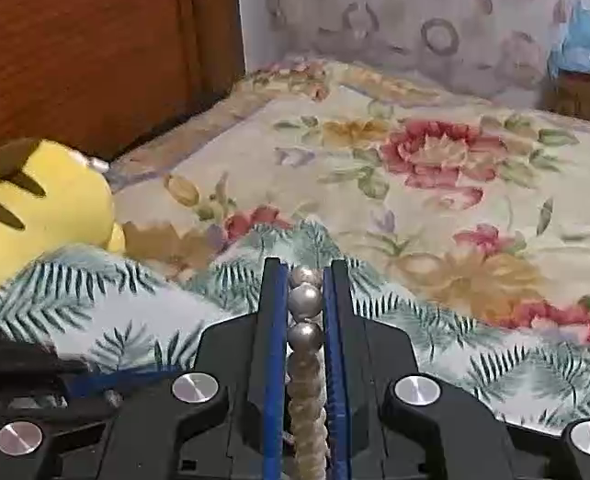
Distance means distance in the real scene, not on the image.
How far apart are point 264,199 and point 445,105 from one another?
1.847 feet

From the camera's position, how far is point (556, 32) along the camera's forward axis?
174.9 cm

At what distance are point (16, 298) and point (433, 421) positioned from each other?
1.583ft

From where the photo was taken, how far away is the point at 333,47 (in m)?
2.212

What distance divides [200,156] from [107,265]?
644 millimetres

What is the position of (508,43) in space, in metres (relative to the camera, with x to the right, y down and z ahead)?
(0.780, -0.690, 1.859)

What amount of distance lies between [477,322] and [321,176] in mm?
480

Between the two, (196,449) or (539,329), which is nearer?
(196,449)

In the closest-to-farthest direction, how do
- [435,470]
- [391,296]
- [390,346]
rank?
[435,470] < [390,346] < [391,296]

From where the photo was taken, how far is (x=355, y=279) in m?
0.849

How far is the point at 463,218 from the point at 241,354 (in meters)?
0.935

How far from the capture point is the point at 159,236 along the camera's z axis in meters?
0.936

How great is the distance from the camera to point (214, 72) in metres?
1.545

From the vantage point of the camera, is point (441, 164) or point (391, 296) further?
point (441, 164)

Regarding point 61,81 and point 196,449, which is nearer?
point 196,449

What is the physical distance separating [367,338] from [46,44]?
1079mm

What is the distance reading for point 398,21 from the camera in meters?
2.014

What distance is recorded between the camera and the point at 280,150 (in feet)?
3.899

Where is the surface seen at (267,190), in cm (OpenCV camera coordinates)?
(-5.2, -9.4, 108.5)

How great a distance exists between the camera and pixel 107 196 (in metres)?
0.821

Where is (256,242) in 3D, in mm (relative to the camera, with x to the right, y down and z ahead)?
(-63, 4, 938)

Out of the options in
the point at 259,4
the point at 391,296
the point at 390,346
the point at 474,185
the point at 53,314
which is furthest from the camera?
the point at 259,4

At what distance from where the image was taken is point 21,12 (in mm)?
902
